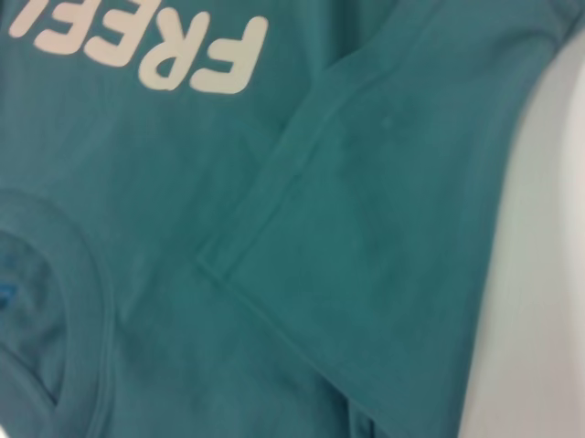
Q1. Please give distance of the ribbed neckband at pixel 78,301 from the folded-in sleeve at pixel 394,228. Round it.
A1. 17 cm

Q2. Which is the closer of the two, the white table at pixel 540,301 or the ribbed neckband at pixel 78,301?
A2. The white table

Q3. Please tell me the depth of the off-white chest lettering at pixel 152,71 as seen from the camera. Round it.
A3. 32 cm

Q4. Please tell me the depth of the point at 14,101 as seen from the camera. Round it.
A4. 34 cm

